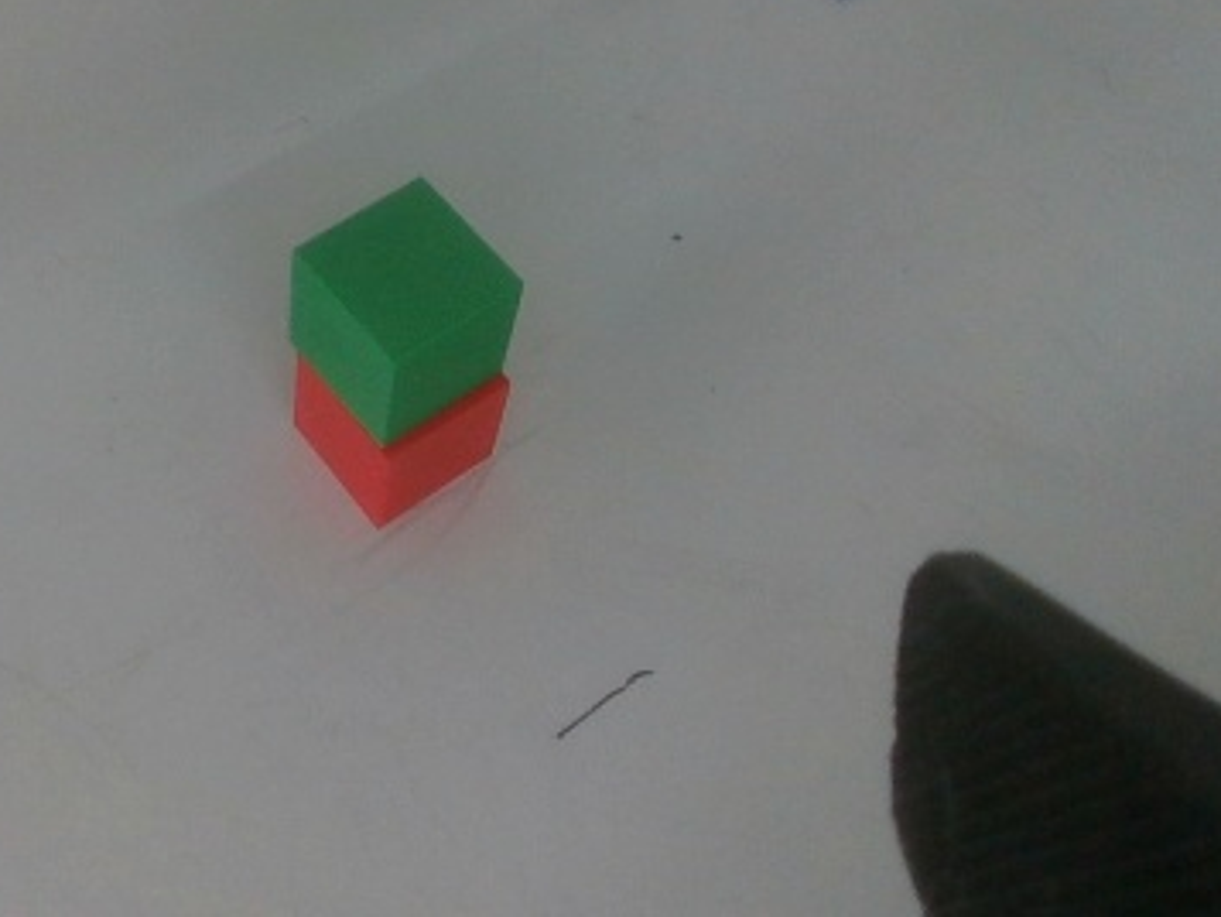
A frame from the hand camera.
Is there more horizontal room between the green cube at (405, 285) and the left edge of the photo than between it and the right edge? No
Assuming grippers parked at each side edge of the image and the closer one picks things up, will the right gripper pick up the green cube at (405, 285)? No
